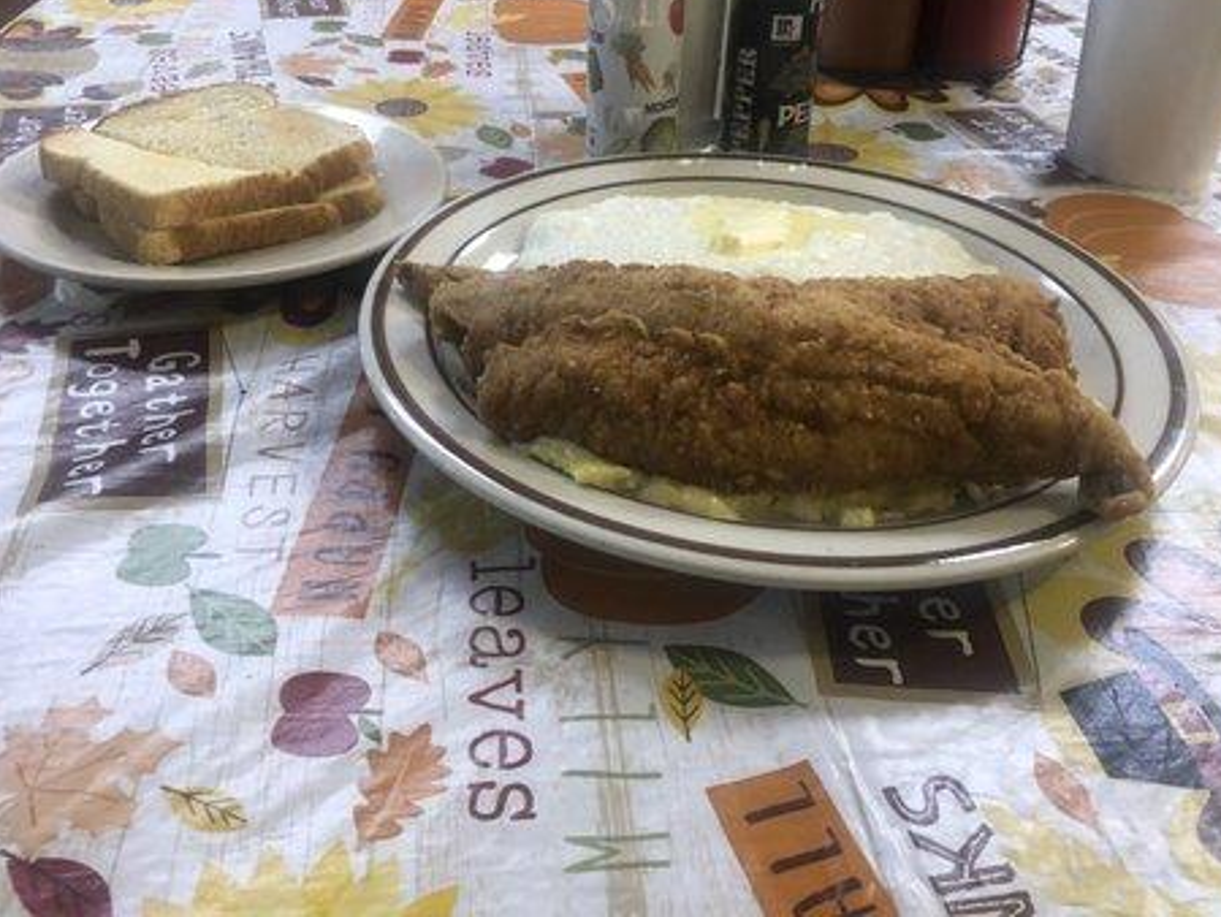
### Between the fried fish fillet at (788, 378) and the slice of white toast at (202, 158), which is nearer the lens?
the fried fish fillet

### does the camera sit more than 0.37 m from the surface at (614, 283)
yes

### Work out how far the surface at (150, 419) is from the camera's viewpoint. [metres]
~0.664 m

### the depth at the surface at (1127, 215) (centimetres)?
~84.6 cm

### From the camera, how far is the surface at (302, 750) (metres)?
~0.539 m

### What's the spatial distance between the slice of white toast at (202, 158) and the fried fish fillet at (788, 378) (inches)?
~12.2 in

